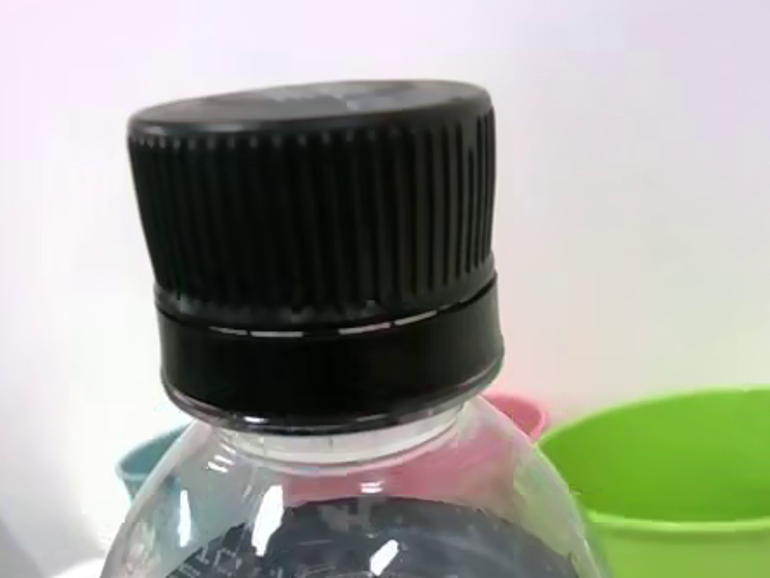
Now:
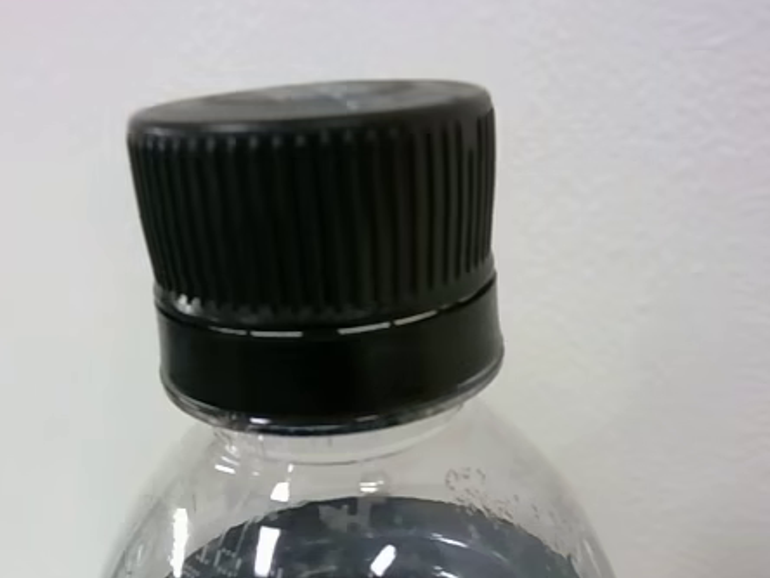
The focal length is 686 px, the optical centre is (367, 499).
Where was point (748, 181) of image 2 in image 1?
[526, 84]
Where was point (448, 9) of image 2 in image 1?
[422, 12]
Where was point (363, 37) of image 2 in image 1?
[388, 20]
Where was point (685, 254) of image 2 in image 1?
[506, 114]
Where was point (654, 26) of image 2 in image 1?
[494, 24]
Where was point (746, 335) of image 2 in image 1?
[527, 146]
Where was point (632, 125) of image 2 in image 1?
[487, 62]
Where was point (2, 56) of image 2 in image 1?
[211, 17]
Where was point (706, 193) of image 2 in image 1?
[512, 89]
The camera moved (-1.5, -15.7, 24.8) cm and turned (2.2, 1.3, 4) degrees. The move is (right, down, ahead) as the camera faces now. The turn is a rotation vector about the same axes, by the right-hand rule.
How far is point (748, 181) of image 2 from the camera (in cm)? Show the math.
Match in image 1: (526, 84)
Lens distortion: small
Without the rotation = (526, 84) rotated by (-2.2, -1.3, -4) degrees = (479, 112)
Disparity in x = 479 − 748 = -269 px
Pixels from centre = 479 − 367 = 112 px
Depth = (focal length × move right − pixels from centre × move ahead) / disparity = (686 × (-1.5) − 112 × 24.8) / (-269) = (-1029 − 2777.6) / (-269) = -3806.6 / (-269) = 14.2 cm
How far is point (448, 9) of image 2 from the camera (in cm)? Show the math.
Match in image 1: (422, 12)
Lens distortion: too large to triangulate
Depth by eye ≈ 15.6 cm
